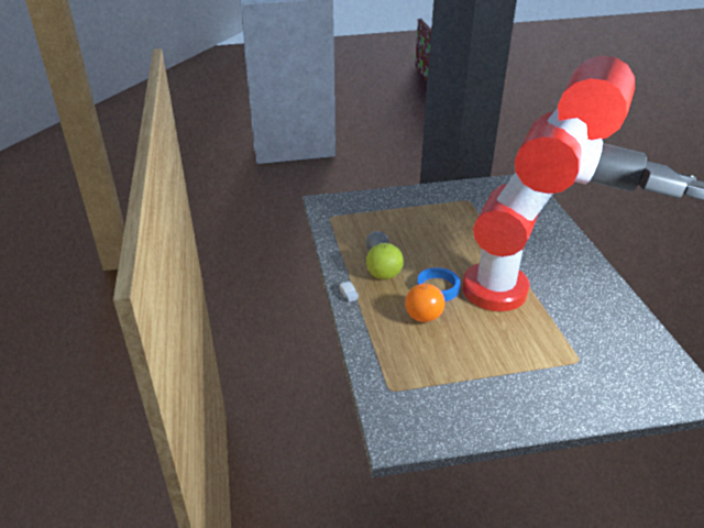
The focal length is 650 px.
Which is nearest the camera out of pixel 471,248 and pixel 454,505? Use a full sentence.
Looking at pixel 471,248 and pixel 454,505, what sits nearer the lens is pixel 471,248.
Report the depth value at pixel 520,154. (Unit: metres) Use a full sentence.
From the look of it, pixel 520,154 is 1.14 m from the camera.
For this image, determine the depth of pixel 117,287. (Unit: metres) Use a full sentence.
The range from the camera to pixel 117,287 is 0.79 m.
